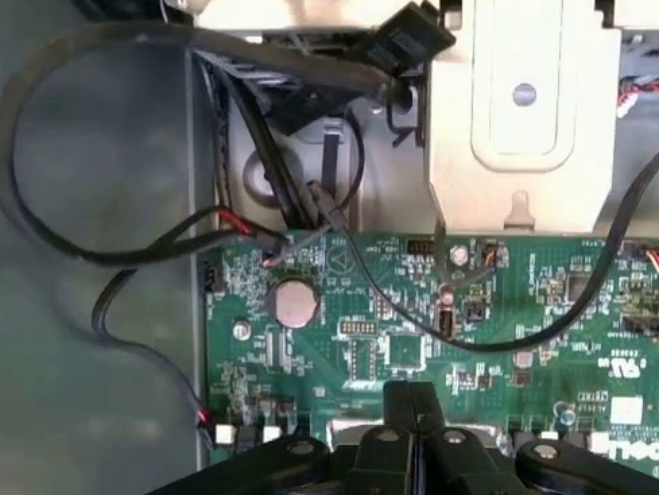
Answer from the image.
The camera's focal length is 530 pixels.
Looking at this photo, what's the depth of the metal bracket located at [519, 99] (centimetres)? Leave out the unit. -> 13.6
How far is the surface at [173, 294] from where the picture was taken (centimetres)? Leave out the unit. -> 21.4
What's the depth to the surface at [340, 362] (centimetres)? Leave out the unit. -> 23.6
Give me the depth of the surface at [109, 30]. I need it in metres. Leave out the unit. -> 0.117
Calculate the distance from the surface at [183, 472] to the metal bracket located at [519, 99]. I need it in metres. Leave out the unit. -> 0.197
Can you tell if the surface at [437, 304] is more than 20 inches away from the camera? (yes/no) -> No
